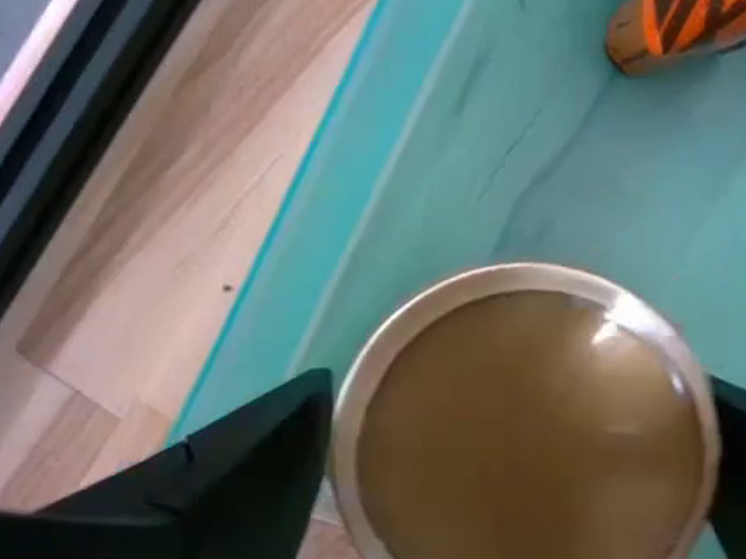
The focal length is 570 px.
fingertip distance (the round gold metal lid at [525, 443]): 2.5 cm
